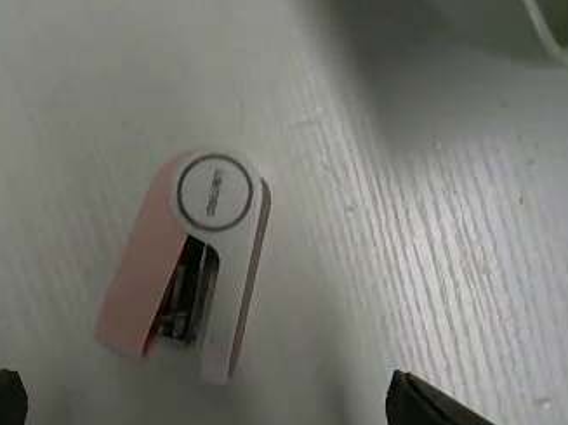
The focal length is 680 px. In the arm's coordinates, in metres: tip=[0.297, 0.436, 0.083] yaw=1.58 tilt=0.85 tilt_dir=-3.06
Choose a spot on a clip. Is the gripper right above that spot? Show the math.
Clip: pixel (186, 276)
Going straight down, the gripper lands at: (223, 364)
Error right in the picture: about -0.011 m
Error up in the picture: about 0.024 m
Picture right, in the arm's axes = (cos(yaw), sin(yaw)) = (cos(1.58), sin(1.58)) = (-0.009, 1.000)
Picture up, in the arm's axes = (-sin(yaw), cos(yaw)) = (-1.000, -0.009)
Move = error right * picture right + error up * picture up = -0.011 * (-0.009, 1.000) + 0.024 * (-1.000, -0.009) = (-0.024, -0.011) m
New position = tip + move = (0.297, 0.436) + (-0.024, -0.011) = (0.273, 0.425) m
Length of the move = sqrt((-0.024)^2 + (-0.011)^2) = 0.026 m
Lined up (within 0.02 m)? 0.026 >= 0.02, so no
